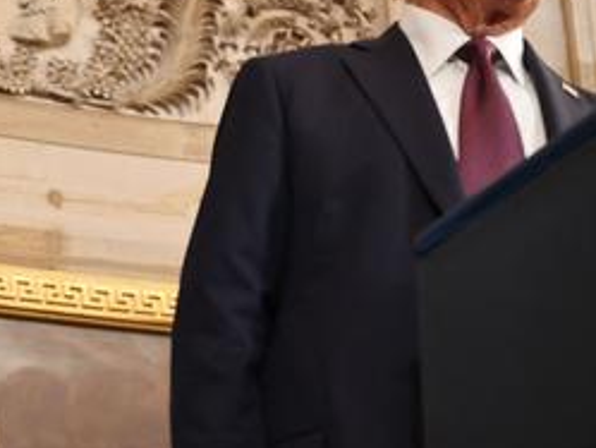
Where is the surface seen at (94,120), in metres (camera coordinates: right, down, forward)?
(-0.85, -0.43, 8.18)

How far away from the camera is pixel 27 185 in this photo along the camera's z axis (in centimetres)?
790

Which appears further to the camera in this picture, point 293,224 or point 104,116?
point 104,116

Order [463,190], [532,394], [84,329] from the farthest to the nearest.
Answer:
1. [84,329]
2. [463,190]
3. [532,394]

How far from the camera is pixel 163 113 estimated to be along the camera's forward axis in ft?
27.5

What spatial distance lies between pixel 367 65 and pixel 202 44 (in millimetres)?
5658

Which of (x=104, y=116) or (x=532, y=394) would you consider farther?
(x=104, y=116)

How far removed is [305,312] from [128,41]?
5812mm

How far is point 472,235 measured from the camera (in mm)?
2290

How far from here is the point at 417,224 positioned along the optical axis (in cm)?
274

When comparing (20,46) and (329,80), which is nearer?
(329,80)

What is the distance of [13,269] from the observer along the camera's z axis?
25.0 ft

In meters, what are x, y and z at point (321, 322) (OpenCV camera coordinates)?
(0.03, 0.14, 2.71)

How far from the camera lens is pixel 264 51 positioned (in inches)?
336

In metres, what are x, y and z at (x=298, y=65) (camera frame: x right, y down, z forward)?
(0.00, -0.24, 3.01)

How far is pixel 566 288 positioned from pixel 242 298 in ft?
2.33

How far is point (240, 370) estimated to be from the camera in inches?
106

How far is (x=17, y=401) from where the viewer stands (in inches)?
294

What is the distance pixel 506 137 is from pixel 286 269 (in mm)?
376

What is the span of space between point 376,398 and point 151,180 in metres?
5.64

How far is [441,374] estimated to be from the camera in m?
2.32

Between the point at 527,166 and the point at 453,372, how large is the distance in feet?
0.88

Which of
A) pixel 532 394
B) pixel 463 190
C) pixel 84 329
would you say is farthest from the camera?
pixel 84 329
